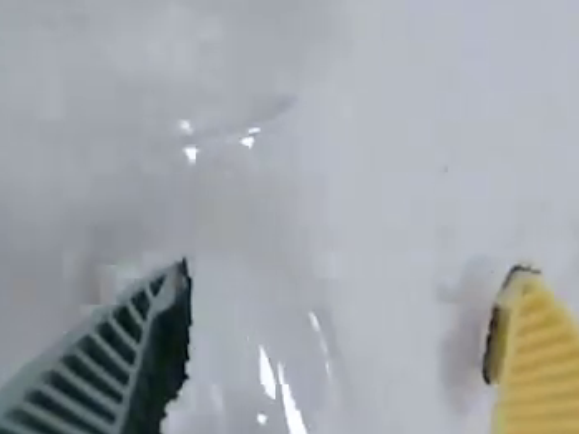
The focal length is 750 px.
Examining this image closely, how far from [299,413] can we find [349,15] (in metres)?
0.10

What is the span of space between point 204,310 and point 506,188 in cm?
7.6

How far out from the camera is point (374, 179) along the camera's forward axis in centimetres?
17.1

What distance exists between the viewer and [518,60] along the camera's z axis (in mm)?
164

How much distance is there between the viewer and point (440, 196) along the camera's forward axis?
173 millimetres

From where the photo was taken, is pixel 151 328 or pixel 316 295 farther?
pixel 316 295

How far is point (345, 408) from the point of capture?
0.623ft

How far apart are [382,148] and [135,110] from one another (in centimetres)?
5.6

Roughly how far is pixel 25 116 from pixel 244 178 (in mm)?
51

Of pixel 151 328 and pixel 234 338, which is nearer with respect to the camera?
pixel 151 328

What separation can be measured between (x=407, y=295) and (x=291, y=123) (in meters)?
0.05

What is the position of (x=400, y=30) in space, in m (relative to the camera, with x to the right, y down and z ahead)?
(0.024, -0.040, 0.161)

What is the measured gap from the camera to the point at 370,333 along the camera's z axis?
0.603ft

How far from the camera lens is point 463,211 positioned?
0.17 meters

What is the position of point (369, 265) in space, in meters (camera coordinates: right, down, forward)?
(0.019, 0.011, 0.178)

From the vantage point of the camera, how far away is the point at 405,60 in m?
0.16

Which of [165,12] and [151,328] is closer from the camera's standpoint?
[151,328]

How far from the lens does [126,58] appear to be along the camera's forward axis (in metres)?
0.16

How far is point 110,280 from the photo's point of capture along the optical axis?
177 mm

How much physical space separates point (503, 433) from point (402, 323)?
87mm

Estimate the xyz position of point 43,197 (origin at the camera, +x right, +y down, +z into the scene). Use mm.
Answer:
(-57, -4, 170)
